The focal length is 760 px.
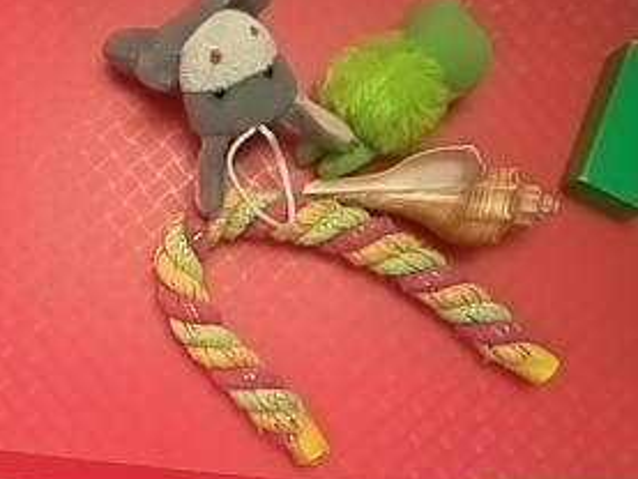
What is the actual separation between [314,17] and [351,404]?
0.510 feet

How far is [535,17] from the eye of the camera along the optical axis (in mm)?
345

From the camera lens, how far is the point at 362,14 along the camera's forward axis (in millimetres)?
327

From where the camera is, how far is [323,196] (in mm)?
295

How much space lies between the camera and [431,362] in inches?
12.12

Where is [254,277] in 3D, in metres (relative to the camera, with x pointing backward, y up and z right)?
(-0.297, -0.014, -0.024)

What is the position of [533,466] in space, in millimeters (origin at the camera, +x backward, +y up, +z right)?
(-310, -87, 83)

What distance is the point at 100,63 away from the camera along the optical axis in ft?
0.980

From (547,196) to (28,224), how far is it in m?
0.199

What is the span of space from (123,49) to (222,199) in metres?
0.069

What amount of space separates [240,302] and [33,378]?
8.5cm

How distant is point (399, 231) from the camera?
304 mm

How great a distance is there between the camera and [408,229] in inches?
12.18

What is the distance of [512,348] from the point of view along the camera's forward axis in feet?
1.006

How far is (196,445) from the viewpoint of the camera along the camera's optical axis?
0.285 m

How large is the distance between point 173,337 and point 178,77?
0.318ft

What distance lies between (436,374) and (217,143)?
0.122m

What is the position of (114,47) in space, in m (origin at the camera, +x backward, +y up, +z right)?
(-0.287, 0.075, -0.076)
